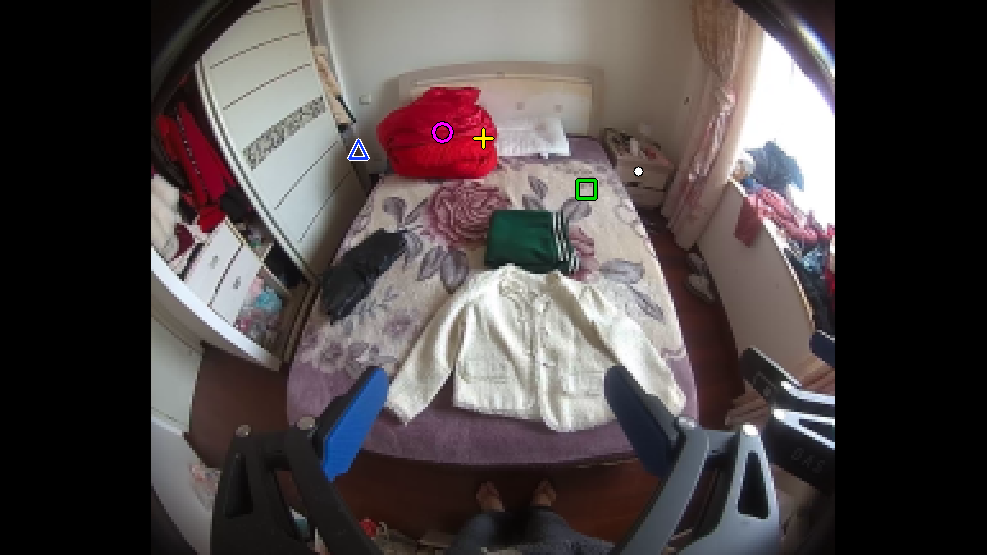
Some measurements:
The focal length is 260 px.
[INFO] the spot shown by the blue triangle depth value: 168.9 cm
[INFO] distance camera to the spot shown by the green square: 105.8 cm
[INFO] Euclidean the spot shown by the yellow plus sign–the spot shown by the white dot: 94.9 cm
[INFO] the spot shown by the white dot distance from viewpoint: 128.1 cm
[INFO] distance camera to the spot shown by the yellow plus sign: 107.6 cm
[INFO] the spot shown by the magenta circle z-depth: 99.9 cm
